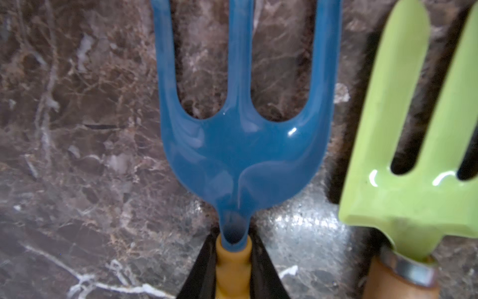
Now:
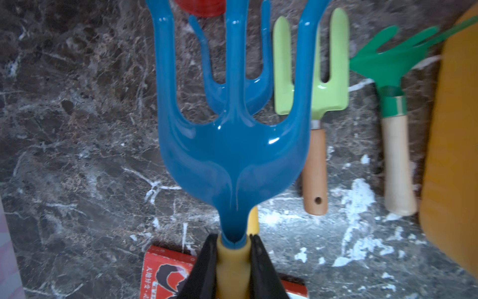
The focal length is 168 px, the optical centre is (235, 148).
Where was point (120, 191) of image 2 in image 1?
[22, 277]
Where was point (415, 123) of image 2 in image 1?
out of view
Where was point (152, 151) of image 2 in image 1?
[75, 229]
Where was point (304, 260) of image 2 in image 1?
out of view
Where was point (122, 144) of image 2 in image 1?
[15, 206]
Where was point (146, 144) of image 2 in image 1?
[62, 215]
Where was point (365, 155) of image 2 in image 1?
out of view
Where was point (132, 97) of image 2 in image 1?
[23, 121]
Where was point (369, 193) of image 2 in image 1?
out of view
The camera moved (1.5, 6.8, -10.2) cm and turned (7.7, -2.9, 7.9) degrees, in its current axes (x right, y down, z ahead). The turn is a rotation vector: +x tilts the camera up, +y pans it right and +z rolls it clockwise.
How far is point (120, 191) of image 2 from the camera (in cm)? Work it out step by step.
In image 1: (22, 277)
Lens distortion: small, but non-square pixels can throw off triangulation
Depth by eye ≈ 21.1 cm
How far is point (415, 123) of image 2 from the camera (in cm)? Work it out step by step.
In image 1: out of view, so can't triangulate
Depth by eye ≈ 16.8 cm
